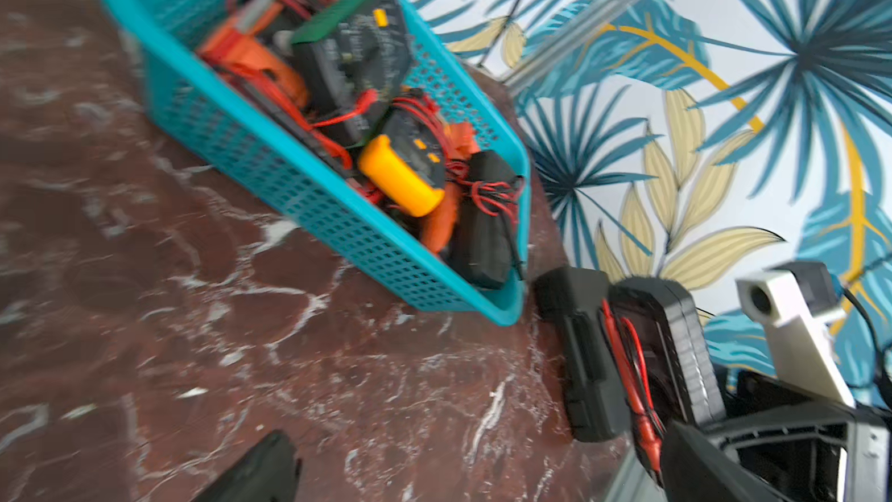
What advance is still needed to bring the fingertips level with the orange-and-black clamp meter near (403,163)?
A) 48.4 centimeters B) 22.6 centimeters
B
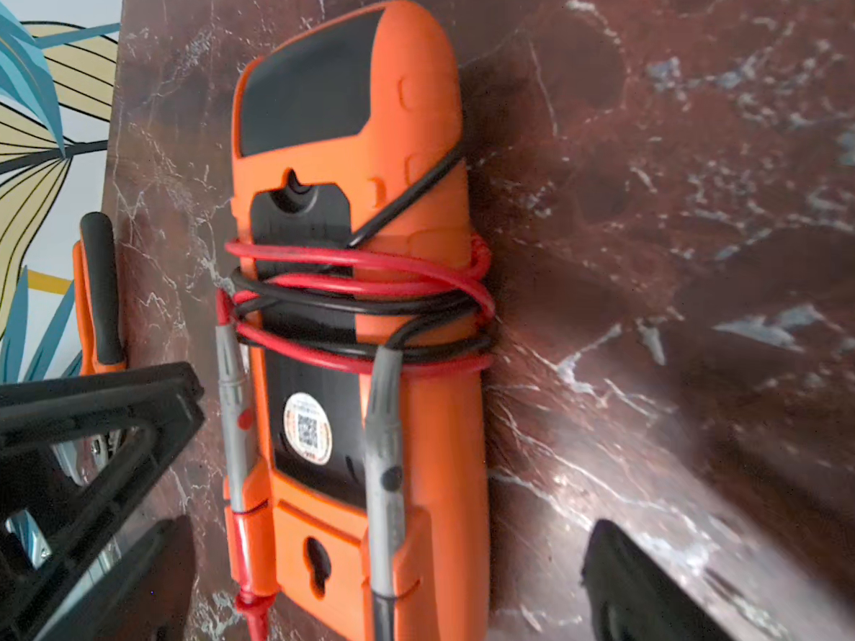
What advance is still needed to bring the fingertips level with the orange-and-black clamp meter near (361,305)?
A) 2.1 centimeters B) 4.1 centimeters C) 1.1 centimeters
B
